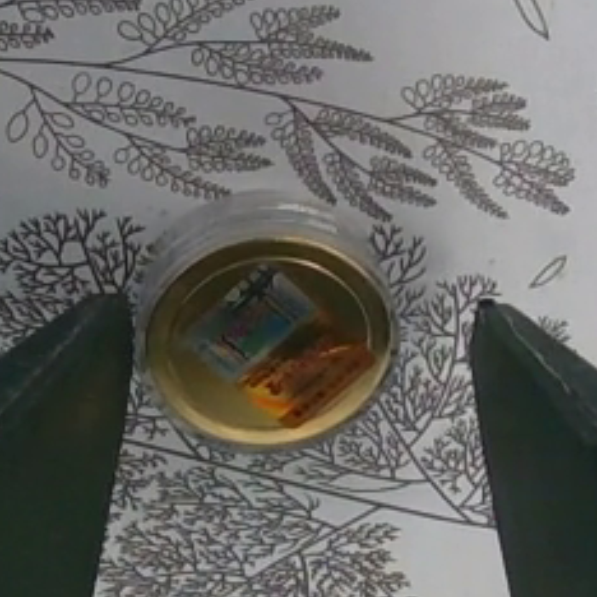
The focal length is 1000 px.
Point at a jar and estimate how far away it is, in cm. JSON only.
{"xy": [269, 322], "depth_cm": 14.5}
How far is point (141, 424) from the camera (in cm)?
16.9
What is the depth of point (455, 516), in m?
0.185
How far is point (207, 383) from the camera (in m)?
0.149
